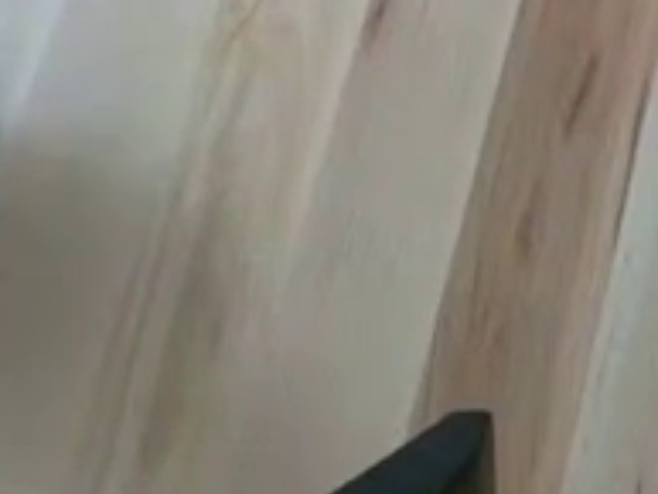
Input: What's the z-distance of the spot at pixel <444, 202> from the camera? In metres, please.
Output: around 0.315 m
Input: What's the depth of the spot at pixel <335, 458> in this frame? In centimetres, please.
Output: around 30.3 cm
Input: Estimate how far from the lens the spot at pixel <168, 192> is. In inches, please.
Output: around 13.3 in
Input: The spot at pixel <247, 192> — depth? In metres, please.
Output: around 0.331 m
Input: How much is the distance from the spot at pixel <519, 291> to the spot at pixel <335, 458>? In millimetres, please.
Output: around 67 mm
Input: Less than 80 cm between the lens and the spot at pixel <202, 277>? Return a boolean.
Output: true
